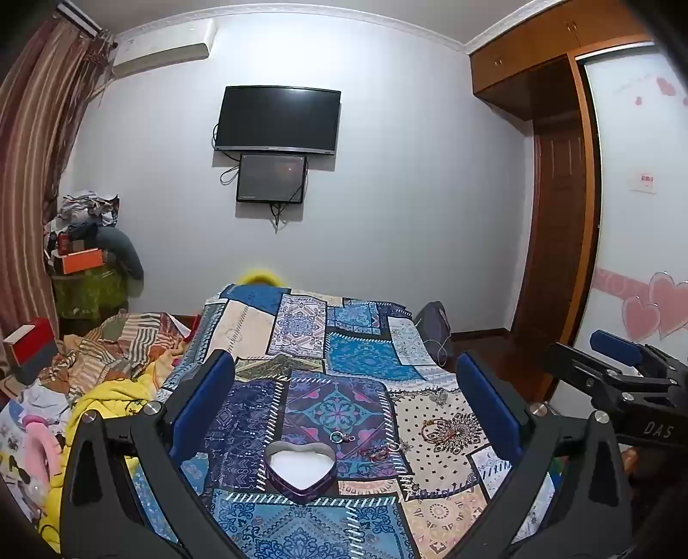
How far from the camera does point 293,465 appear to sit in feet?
0.92

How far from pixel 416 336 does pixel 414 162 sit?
1216mm

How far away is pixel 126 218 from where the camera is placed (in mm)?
1290

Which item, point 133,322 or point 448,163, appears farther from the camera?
point 448,163

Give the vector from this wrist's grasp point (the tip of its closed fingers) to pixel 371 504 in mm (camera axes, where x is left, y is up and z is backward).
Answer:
(-34, -259, -117)

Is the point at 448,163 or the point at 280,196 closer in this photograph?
the point at 280,196

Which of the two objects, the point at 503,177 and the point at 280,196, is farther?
the point at 503,177

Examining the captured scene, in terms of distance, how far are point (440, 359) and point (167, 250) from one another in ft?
6.14

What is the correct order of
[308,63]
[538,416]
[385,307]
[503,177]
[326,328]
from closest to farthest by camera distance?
[538,416] → [326,328] → [385,307] → [308,63] → [503,177]

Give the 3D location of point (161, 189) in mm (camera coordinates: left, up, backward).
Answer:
(1169, 560, -1321)

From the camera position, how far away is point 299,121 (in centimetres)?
135.1

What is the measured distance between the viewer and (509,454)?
0.06m

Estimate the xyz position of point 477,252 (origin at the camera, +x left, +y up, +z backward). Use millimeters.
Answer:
(-1020, 191, -1863)

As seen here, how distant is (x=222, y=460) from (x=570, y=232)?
2218 millimetres

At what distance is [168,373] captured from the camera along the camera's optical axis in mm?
529

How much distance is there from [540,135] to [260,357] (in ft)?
8.41

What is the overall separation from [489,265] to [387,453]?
1954mm

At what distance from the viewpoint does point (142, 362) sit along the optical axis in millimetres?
704

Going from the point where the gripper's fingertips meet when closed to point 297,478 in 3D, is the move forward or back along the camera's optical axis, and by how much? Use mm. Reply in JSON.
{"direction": "forward", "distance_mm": 123}

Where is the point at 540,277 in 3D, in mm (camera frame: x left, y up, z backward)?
(-1583, 1, -1717)

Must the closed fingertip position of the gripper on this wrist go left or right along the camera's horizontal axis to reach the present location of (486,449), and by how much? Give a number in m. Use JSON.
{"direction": "right", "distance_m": 0.220}

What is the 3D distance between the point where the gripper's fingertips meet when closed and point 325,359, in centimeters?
60.3

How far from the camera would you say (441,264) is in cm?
182.1

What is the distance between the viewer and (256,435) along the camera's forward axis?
1.129 feet

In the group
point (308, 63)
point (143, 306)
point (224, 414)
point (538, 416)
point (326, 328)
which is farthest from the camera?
point (143, 306)

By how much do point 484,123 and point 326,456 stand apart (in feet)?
7.51

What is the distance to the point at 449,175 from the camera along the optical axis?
1.68 meters
